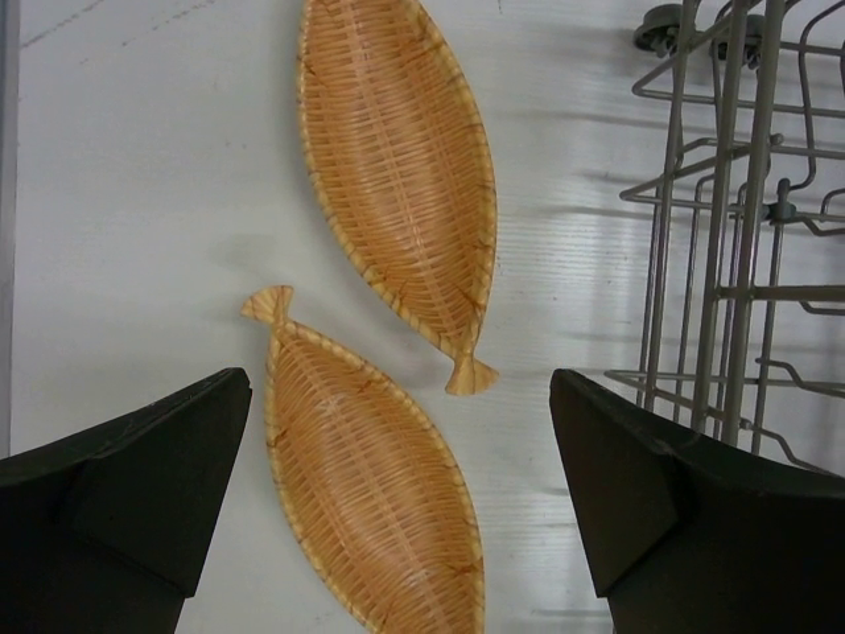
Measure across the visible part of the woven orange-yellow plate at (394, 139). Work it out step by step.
Actual size ~ 10.2 cm
Edges: (323, 207), (493, 179)
Apparent size = sqrt((493 - 323)**2 + (207 - 179)**2) = 172 px
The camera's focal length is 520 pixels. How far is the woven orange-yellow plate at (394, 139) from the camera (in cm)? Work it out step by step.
Distance = focal length * actual size / apparent size = 520 * 10.2 / 172 = 30.8 cm
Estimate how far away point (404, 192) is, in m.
0.327
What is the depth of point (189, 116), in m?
0.319
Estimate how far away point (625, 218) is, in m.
0.351
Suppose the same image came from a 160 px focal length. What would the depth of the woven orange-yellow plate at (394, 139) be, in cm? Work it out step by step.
Distance = focal length * actual size / apparent size = 160 * 10.2 / 172 = 9.5 cm
